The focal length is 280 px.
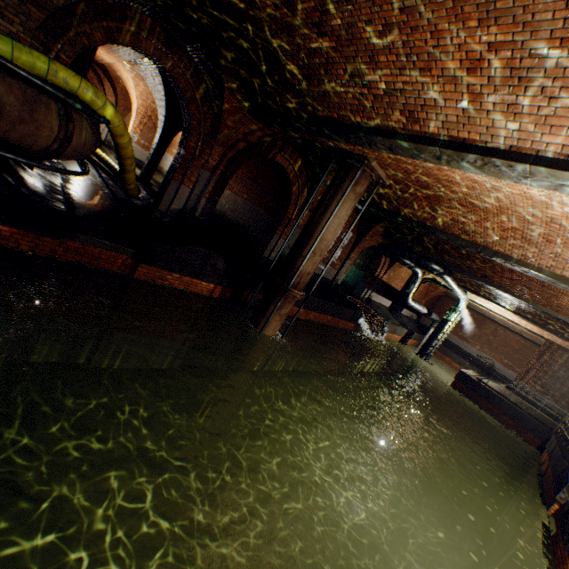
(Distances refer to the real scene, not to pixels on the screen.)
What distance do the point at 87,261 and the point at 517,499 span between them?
729 inches

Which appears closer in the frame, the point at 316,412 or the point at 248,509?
the point at 248,509

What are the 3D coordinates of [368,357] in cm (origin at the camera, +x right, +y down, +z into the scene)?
(617, 539, 2091)

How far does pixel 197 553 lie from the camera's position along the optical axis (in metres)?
6.43

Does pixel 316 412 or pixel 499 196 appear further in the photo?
pixel 316 412

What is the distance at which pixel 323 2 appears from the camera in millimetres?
3729

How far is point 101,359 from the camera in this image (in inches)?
326

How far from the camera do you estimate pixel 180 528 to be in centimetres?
668

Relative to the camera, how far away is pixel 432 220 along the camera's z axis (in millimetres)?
8852

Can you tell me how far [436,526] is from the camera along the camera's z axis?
446 inches

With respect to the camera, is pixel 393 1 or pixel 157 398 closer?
pixel 393 1

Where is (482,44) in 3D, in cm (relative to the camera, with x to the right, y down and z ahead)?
(209, -254, 300)

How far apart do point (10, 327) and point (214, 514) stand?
685 cm

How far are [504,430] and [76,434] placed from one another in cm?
2059

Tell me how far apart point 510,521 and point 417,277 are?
1197 cm

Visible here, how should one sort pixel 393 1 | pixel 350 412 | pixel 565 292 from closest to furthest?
pixel 393 1 → pixel 565 292 → pixel 350 412

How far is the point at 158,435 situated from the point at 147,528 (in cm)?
235

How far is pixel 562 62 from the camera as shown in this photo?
2693 millimetres

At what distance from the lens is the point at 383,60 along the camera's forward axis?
398 cm

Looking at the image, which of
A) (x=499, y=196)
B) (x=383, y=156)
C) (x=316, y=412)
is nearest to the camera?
(x=499, y=196)

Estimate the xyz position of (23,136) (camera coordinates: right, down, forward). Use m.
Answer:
(-3.73, -2.11, 4.06)

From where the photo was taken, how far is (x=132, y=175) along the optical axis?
26.9ft

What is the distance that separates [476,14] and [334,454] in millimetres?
14130
